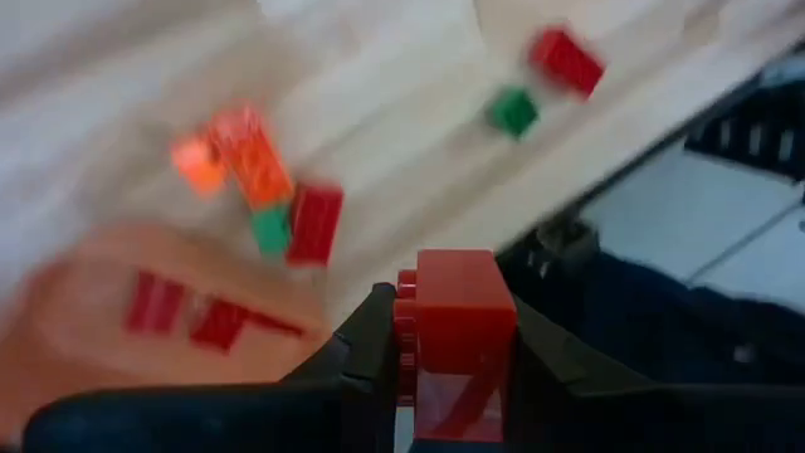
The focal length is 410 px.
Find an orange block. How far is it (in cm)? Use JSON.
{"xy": [239, 139], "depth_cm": 25.9}
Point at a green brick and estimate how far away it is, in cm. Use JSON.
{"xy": [512, 112], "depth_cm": 33.1}
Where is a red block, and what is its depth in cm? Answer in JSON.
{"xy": [569, 63], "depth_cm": 33.1}
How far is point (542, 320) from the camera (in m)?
0.08
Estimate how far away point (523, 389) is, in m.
0.07
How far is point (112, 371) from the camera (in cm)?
30.3
